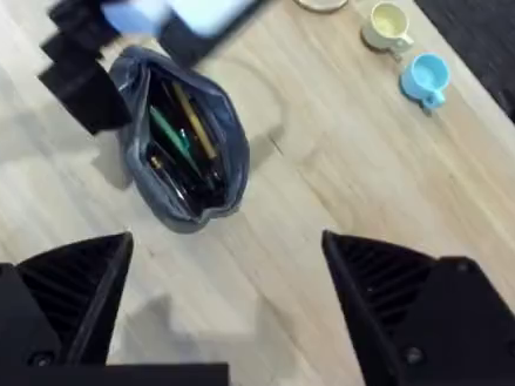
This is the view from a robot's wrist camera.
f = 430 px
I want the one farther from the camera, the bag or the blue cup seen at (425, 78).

The blue cup

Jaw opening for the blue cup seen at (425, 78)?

5.9 centimeters

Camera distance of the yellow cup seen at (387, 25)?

59.6 centimeters

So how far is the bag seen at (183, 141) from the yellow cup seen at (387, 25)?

33.9 centimeters

